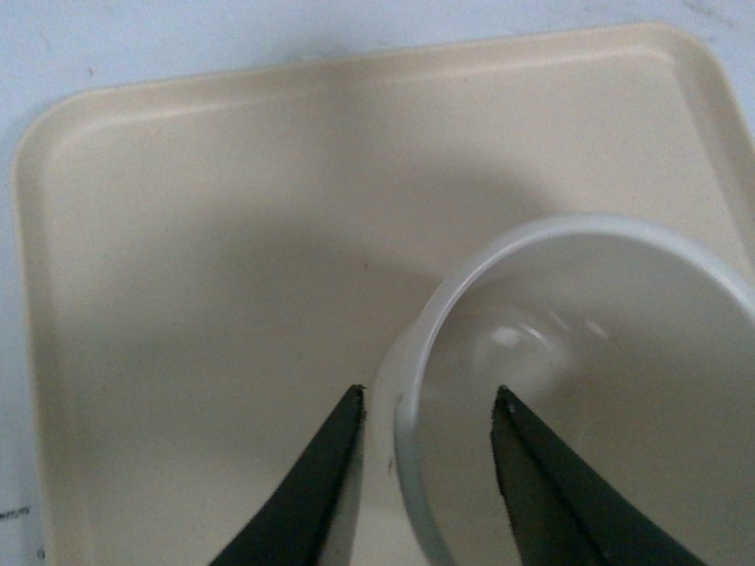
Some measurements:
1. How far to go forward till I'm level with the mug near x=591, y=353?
0.055 m.
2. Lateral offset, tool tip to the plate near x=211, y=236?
Left 0.072 m.
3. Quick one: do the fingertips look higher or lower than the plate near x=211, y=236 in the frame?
Lower.
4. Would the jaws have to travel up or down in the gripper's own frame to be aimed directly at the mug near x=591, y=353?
Down.
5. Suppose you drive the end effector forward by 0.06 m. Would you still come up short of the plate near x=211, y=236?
Yes.
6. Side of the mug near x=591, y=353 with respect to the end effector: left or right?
Right.
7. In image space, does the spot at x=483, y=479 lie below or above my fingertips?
Below.
